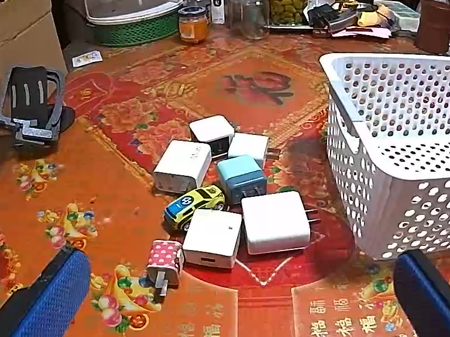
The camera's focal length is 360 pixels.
> check: width of the white charger at [276, 222] < 100 millimetres? Write 1 for yes and 0 for no.
1
> I need to know which of the white perforated basket and the yellow toy car is farther from the camera.
white perforated basket
> How far away does the white charger at [276, 222] sit from the point where this was shot? Give it in millimeters. Number only.
314
> I'd like the distance from the camera to the teal charger at [240, 174]. Give it in millimeters. Number only.
371
